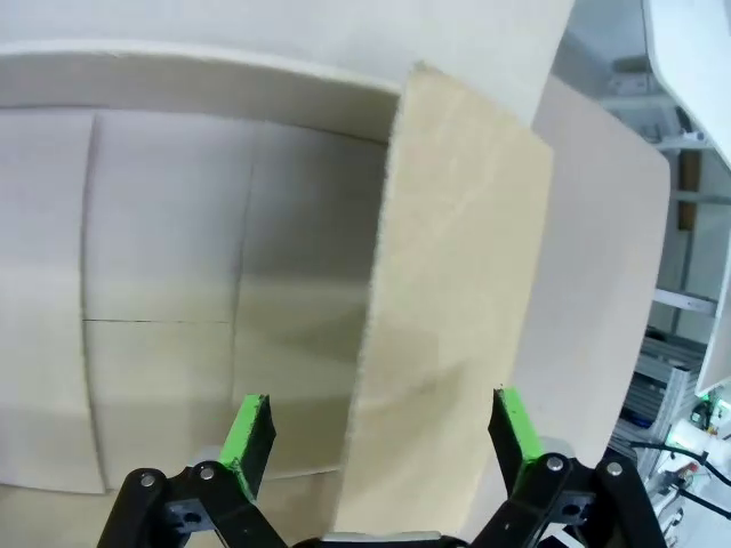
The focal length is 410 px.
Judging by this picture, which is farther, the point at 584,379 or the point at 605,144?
the point at 584,379

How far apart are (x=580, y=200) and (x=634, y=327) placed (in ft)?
0.736

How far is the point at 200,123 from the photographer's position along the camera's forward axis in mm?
211

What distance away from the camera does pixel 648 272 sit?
46.2 centimetres

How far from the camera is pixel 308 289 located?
26.1 centimetres

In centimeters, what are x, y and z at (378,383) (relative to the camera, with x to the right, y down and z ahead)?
(0.3, 3.4, 13.9)

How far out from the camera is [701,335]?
5.575 ft

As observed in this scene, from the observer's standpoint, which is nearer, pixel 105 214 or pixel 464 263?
pixel 464 263

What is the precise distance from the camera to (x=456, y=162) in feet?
0.466

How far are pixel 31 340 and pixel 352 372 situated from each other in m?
0.216

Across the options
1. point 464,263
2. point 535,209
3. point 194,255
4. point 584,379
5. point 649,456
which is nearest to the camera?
point 464,263

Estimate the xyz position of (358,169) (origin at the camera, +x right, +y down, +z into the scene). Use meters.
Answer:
(-0.008, -0.072, 0.259)

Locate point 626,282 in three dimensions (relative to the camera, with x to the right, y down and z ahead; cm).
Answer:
(30.8, 0.0, 43.6)

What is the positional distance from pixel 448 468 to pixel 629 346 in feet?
1.375

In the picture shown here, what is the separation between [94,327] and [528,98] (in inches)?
10.50

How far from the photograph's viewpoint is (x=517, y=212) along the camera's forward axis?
0.586ft

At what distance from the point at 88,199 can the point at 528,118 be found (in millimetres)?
238

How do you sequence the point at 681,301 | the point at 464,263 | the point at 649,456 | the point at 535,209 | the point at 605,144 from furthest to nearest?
the point at 681,301 > the point at 649,456 > the point at 605,144 > the point at 535,209 > the point at 464,263

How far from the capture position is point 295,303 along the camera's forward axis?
0.848 feet

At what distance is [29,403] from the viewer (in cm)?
18.7

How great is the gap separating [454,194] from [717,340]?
132.3 cm

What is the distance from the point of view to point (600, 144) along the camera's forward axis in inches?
14.44

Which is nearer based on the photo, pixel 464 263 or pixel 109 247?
pixel 464 263
